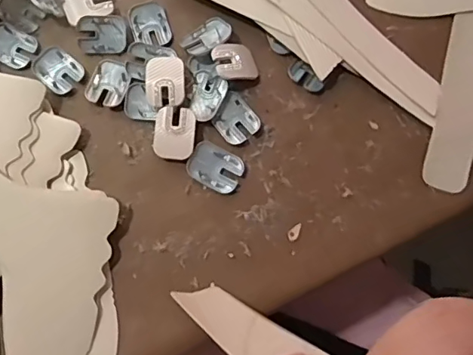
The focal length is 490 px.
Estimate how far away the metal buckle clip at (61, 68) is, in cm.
39.6
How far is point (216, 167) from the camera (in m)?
0.368
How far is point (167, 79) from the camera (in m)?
0.376
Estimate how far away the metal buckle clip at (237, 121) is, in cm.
38.2
